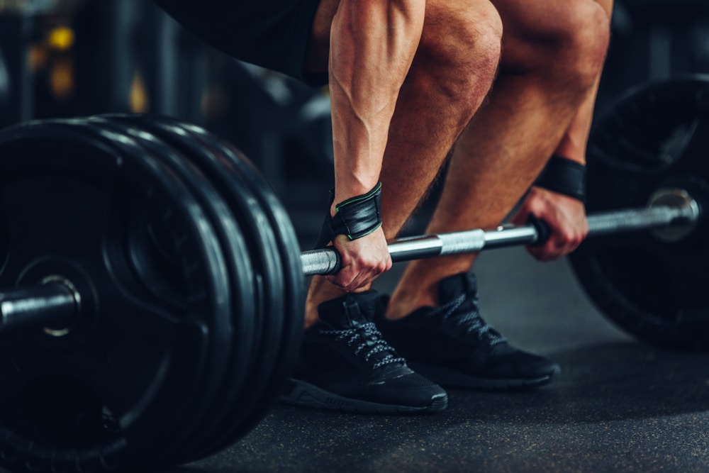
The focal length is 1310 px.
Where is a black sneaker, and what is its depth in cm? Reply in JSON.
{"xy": [463, 344], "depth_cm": 191.6}
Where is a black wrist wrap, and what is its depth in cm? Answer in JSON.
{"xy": [352, 217], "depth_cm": 162.9}
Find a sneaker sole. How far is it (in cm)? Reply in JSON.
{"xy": [350, 404], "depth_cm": 176.5}
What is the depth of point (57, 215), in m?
1.47
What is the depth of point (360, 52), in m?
1.64
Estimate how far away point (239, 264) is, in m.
1.40
